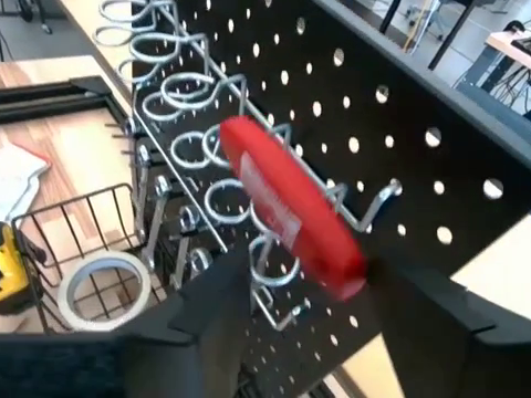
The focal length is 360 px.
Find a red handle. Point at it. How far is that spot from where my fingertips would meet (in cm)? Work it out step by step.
Where the fingertips would meet: pixel (313, 262), depth ≈ 10.9 cm
Red handle: pixel (293, 208), depth ≈ 10.9 cm
Forward = object depth − fingertip depth = 10.9 − 10.9 = 0.0 cm
Right of the fingertips ≈ -0.6 cm
Down from the fingertips ≈ -1.6 cm
Distance = √(forward² + right² + down²) = √(0.0² + (-0.6)² + (-1.6)²) = 1.7 cm
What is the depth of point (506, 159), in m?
0.110
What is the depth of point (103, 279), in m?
0.474
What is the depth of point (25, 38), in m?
2.031
